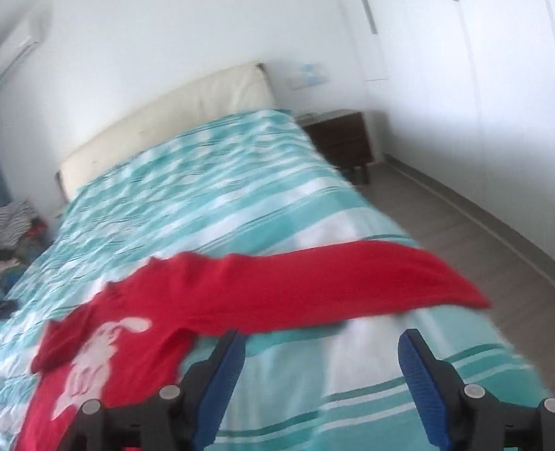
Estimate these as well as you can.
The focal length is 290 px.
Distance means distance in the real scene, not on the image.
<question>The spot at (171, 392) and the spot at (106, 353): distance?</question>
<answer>0.395 m or so.</answer>
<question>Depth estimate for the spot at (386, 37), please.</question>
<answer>I'd say 1.250 m.</answer>
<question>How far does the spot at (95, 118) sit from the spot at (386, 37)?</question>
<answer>I get 1.984 m.</answer>
